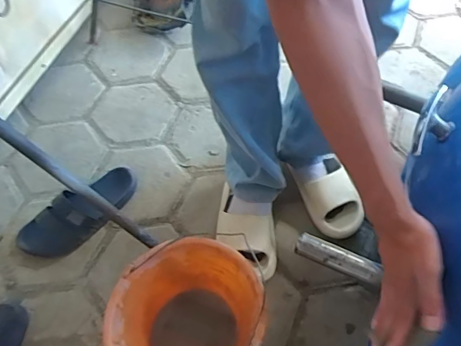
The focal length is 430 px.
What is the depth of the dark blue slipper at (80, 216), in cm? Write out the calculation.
Opposite edges: (30, 255), (127, 168)
True size across the line of sight ≈ 26.9 cm
Size in the image = √((127 − 30)² + (255 − 168)²) = 130 px
Distance = focal length × true size ÷ size in the image = 430 × 26.9 ÷ 130 = 89.0 cm
